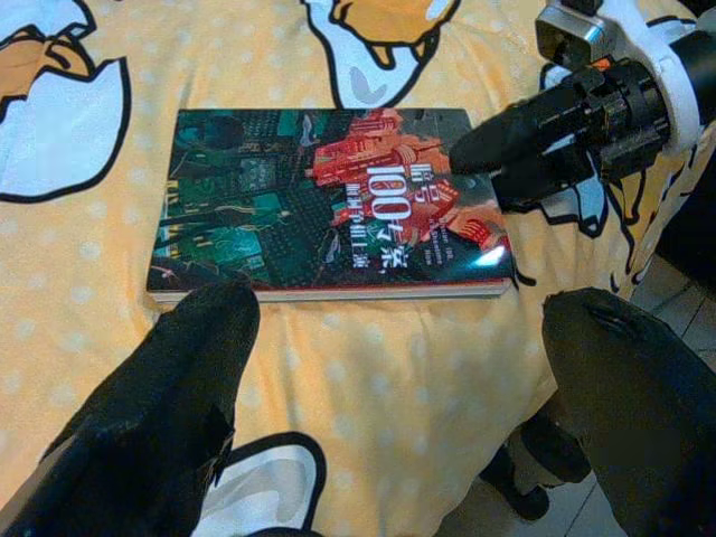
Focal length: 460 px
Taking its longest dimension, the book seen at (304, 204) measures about 20.2 cm.
